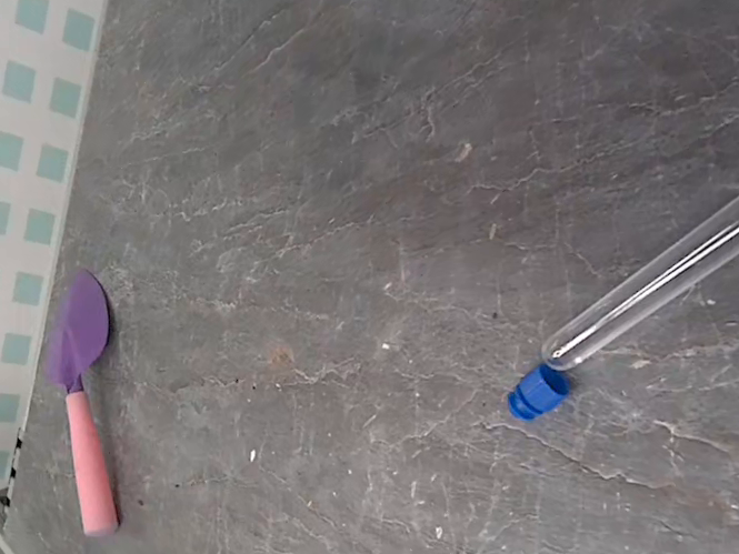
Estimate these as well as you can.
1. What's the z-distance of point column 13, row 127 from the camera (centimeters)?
66.5
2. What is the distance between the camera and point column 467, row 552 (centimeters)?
34.1
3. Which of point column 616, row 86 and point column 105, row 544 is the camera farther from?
point column 105, row 544
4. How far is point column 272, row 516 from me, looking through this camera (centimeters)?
41.5
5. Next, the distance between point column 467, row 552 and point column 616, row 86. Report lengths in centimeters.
18.4
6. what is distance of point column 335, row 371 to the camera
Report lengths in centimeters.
40.4
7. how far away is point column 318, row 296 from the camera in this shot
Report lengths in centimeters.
42.2
